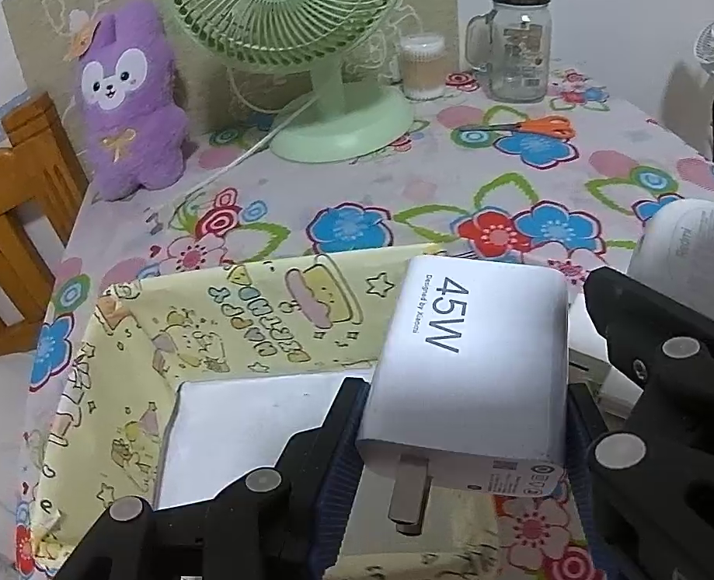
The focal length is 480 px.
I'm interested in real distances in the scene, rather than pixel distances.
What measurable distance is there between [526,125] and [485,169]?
0.106 metres

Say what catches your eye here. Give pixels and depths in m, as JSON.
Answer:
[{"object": "yellow basket", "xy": [146, 346], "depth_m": 0.270}]

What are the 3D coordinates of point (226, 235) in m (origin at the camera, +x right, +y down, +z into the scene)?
(-0.122, -0.048, 0.431)

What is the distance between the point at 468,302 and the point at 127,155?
493 millimetres

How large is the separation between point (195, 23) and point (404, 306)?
1.237 ft

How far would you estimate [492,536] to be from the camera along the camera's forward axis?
0.437 feet

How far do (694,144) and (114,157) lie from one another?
3.506 ft

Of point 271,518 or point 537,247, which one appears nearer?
point 271,518

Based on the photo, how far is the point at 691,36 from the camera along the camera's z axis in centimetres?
63.0

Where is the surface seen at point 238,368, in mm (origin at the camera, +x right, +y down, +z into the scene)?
(-75, 48, 288)

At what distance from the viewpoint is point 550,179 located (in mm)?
409

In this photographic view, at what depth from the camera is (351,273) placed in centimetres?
23.8

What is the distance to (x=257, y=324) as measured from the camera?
0.859 feet

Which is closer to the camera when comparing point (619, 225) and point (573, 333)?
point (573, 333)

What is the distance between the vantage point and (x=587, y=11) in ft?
1.922

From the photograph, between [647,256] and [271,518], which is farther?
[647,256]

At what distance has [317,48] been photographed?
387mm

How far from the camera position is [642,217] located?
352 mm
